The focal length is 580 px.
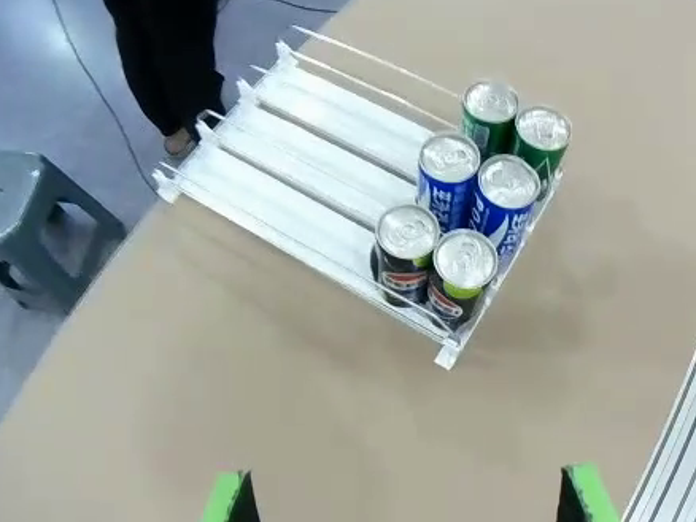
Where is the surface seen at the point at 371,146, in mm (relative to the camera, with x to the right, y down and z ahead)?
(25, -130, 641)

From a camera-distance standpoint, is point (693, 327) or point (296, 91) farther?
point (296, 91)

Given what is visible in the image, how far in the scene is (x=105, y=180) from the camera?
178.0 cm

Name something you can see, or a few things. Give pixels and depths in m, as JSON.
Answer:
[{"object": "lanes", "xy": [297, 154], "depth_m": 0.645}]

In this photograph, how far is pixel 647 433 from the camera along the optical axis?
490 millimetres

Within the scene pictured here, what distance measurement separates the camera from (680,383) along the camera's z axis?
50.7cm

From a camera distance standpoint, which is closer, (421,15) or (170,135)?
(421,15)

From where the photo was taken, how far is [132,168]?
1.789 m

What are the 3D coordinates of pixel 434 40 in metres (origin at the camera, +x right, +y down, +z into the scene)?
(0.109, -0.293, 0.713)

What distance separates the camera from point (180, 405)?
0.540 metres

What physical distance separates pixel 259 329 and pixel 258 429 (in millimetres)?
100

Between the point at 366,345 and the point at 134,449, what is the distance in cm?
25.7

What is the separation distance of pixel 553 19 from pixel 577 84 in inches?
5.02

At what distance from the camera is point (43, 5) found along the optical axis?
2248 mm

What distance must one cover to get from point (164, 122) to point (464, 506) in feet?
4.642

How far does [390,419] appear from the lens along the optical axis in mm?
520

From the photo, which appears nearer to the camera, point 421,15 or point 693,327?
point 693,327

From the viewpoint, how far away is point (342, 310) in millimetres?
568
